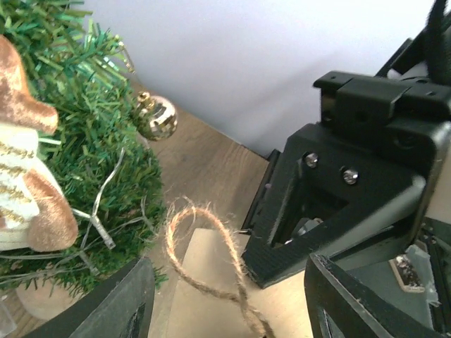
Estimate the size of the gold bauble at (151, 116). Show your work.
Actual size ≈ 3.7 cm
Edges: (134, 111), (177, 124)
Apparent size = sqrt((177 - 134)^2 + (124 - 111)^2) = 45 px
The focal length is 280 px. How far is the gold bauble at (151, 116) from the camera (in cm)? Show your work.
Depth = focal length * actual size / apparent size = 280 * 3.7 / 45 = 23.0 cm
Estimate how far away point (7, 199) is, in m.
0.12
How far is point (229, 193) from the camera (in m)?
0.66
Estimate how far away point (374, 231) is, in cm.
11.6
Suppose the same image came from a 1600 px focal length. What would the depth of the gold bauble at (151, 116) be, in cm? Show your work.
Depth = focal length * actual size / apparent size = 1600 * 3.7 / 45 = 131.6 cm
